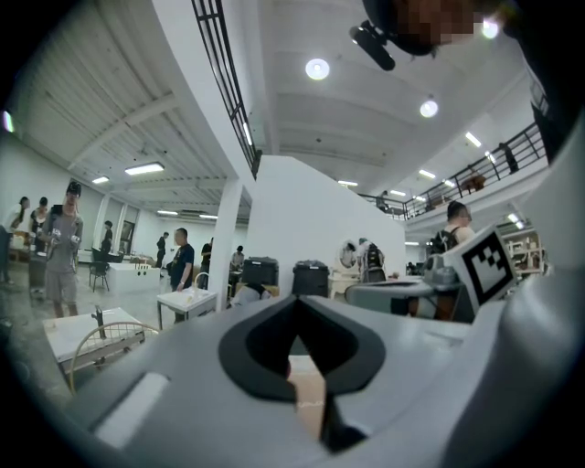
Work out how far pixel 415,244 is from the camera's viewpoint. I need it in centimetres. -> I'd say 592 cm.
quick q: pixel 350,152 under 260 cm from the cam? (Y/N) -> N
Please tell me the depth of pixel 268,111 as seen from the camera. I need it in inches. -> 129 in or so.
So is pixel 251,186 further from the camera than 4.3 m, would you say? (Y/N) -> N
